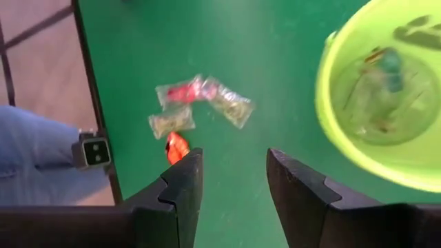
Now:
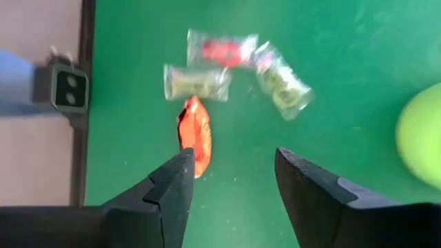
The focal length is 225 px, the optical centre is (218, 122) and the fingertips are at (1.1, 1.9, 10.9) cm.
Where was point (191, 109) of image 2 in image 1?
[171, 141]
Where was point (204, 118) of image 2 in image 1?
[183, 145]
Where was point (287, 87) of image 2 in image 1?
[232, 103]
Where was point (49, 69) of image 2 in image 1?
[80, 145]
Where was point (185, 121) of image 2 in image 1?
[170, 151]
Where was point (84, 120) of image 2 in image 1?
[113, 169]
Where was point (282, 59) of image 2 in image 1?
[222, 85]
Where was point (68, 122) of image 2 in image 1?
[104, 173]
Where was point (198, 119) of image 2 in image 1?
[177, 147]
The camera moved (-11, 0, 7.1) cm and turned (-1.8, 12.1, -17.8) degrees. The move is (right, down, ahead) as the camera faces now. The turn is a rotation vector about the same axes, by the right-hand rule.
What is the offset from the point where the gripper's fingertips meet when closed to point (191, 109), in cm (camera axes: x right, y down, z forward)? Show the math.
In image 1: (171, 141)
Lens distortion: small
With the camera's turn undone = (171, 141) rotated by (1.8, -12.1, 17.8) degrees = (116, 111)
Disparity in x = 116 - 191 = -75 px
Pixels from centre = 116 - 218 = -102 px
Depth = (focal length · move right - pixels from centre · move ahead) / disparity = (225 · (-11) - (-102) · 7.1) / (-75) = (-2475 - (-724.2)) / (-75) = -1750.8 / (-75) = 23.3 cm
Right of the camera = (x - centre x) · depth / focal length = (191 - 218) · 23.3 / 225 = -2.8 cm
Down from the camera = (y - centre y) · depth / focal length = (109 - 122) · 23.3 / 225 = -1.3 cm
Offset = (right, down, depth) - fingertips = (-2.8, -1.3, 23.3) - (1.1, 1.9, 10.9) = (-3.9, -3.2, 12.4) cm
Between the fingers? no
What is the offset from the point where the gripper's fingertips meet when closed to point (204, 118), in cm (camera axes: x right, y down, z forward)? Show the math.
In image 1: (183, 145)
Lens distortion: small
With the camera's turn undone = (183, 145) rotated by (1.8, -12.1, 17.8) degrees = (128, 119)
Disparity in x = 128 - 204 = -76 px
Pixels from centre = 128 - 218 = -90 px
Depth = (focal length · move right - pixels from centre · move ahead) / disparity = (225 · (-11) - (-90) · 7.1) / (-76) = (-2475 - (-639)) / (-76) = -1836 / (-76) = 24.2 cm
Right of the camera = (x - centre x) · depth / focal length = (204 - 218) · 24.2 / 225 = -1.5 cm
Down from the camera = (y - centre y) · depth / focal length = (118 - 122) · 24.2 / 225 = -0.4 cm
Offset = (right, down, depth) - fingertips = (-1.5, -0.4, 24.2) - (1.1, 1.9, 10.9) = (-2.6, -2.3, 13.3) cm
Between the fingers? no
